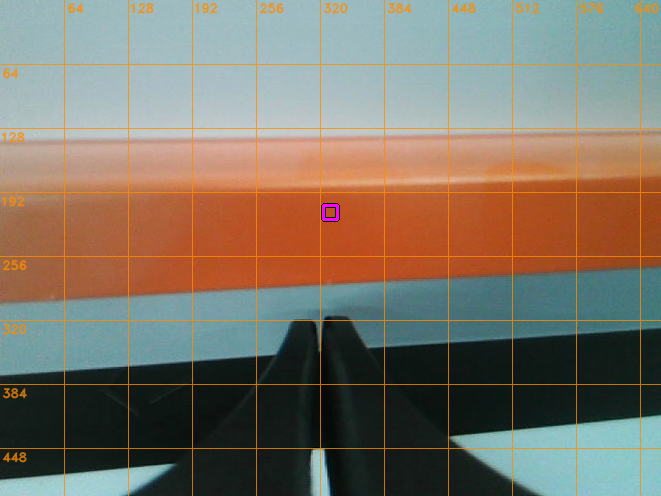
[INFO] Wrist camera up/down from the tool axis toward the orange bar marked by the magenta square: up
